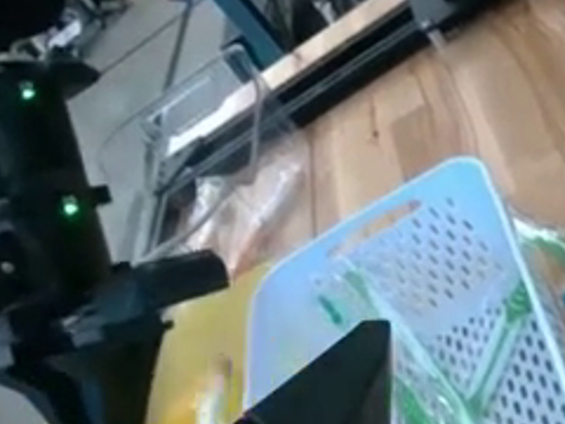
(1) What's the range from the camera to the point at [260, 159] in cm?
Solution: Roughly 72.4 centimeters.
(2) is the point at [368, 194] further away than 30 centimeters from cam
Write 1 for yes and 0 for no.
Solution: 1
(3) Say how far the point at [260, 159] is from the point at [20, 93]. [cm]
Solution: Somewhere around 36.5 centimeters.
